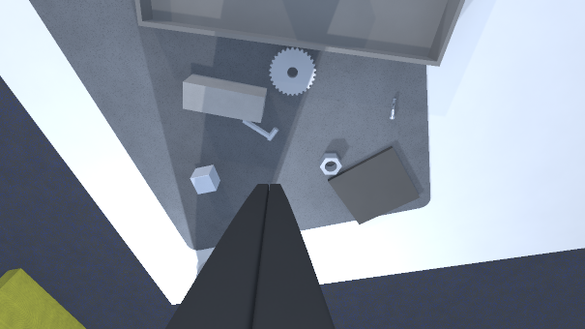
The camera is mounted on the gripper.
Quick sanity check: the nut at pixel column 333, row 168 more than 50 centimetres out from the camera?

No.

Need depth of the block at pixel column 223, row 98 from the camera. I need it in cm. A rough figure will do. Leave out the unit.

31

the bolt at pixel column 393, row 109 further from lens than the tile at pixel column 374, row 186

No.

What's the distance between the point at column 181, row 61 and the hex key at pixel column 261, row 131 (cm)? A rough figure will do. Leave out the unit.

12

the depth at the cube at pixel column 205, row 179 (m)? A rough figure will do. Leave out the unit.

0.38

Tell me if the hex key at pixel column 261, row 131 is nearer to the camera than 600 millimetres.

Yes.

